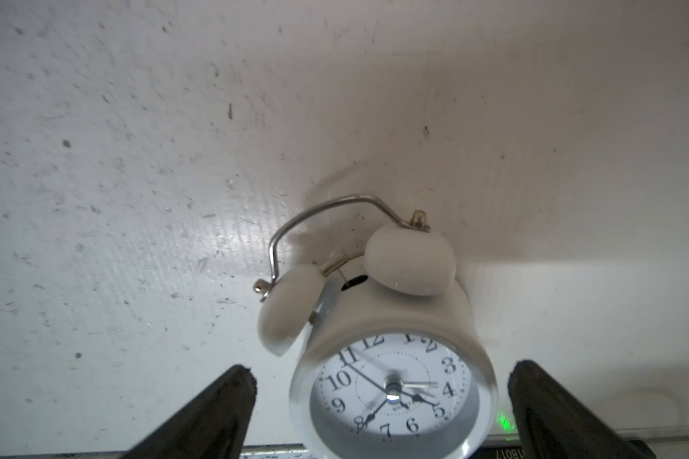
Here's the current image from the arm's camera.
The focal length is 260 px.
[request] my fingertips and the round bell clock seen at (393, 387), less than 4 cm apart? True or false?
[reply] True.
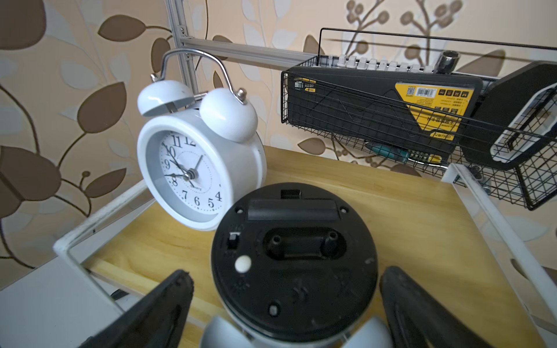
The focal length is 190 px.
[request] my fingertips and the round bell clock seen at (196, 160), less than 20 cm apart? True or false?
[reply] True.
